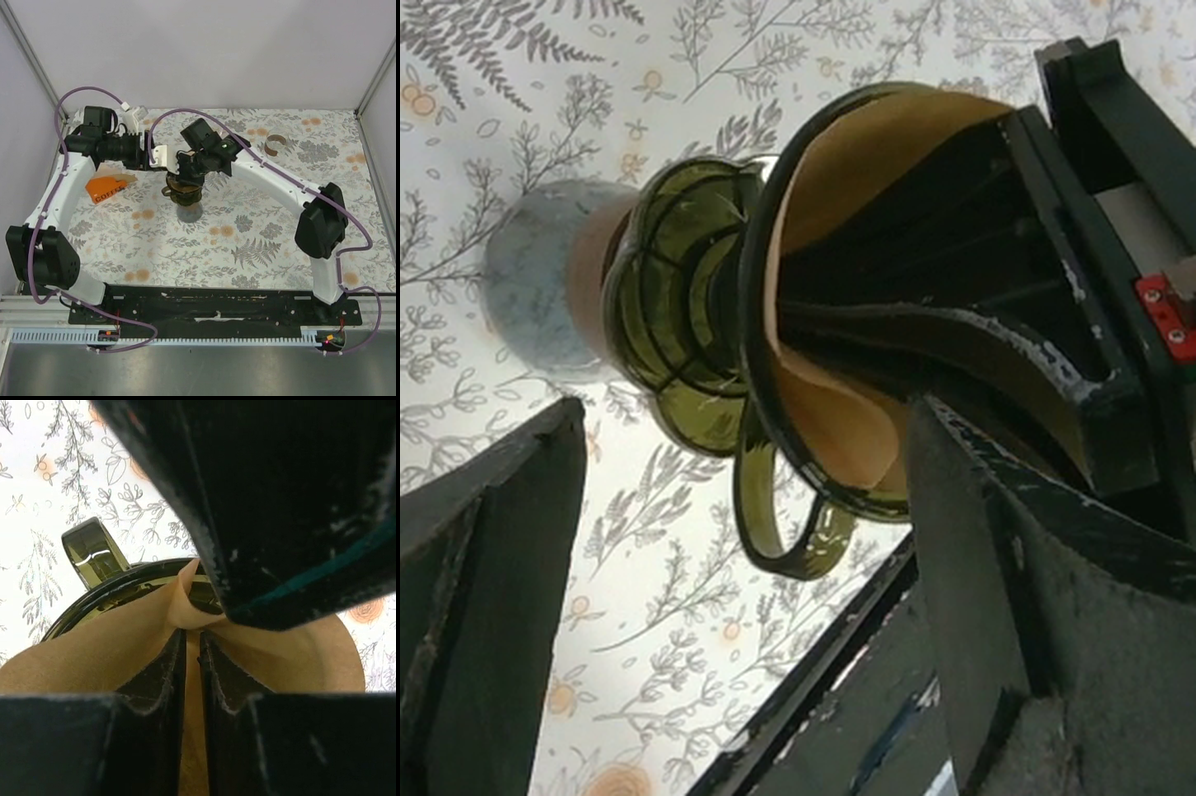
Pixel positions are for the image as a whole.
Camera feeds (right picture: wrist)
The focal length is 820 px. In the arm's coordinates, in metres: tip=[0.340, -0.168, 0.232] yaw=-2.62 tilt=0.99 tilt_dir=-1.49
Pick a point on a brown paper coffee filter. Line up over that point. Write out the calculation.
Brown paper coffee filter: pixel (848, 413)
Where the gripper would land: (452, 354)
Error right in the picture ~ 0.040 m
Error up in the picture ~ -0.005 m
Picture right, in the arm's axes = (cos(yaw), sin(yaw)) = (cos(-2.62), sin(-2.62)) = (-0.867, -0.498)
Picture up, in the arm's axes = (-sin(yaw), cos(yaw)) = (0.498, -0.867)
Move = error right * picture right + error up * picture up = 0.040 * (-0.867, -0.498) + (-0.005) * (0.498, -0.867) = (-0.037, -0.016) m
Target = tip + move = (0.340, -0.168) + (-0.037, -0.016) = (0.303, -0.184) m
Distance to move = sqrt((-0.037)**2 + (-0.016)**2) = 0.040 m
Already lined up (within 0.02 m)? 0.040 >= 0.02, so no
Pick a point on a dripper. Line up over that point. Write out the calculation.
Dripper: pixel (682, 307)
Where the gripper would land: (452, 354)
Error right in the picture ~ 0.025 m
Error up in the picture ~ 0.019 m
Picture right, in the arm's axes = (cos(yaw), sin(yaw)) = (cos(-2.62), sin(-2.62)) = (-0.867, -0.498)
Picture up, in the arm's axes = (-sin(yaw), cos(yaw)) = (0.498, -0.867)
Move = error right * picture right + error up * picture up = 0.025 * (-0.867, -0.498) + 0.019 * (0.498, -0.867) = (-0.012, -0.029) m
Target = tip + move = (0.340, -0.168) + (-0.012, -0.029) = (0.328, -0.197) m
Distance to move = sqrt((-0.012)**2 + (-0.029)**2) = 0.031 m
Already lined up (within 0.02 m)? 0.031 >= 0.02, so no
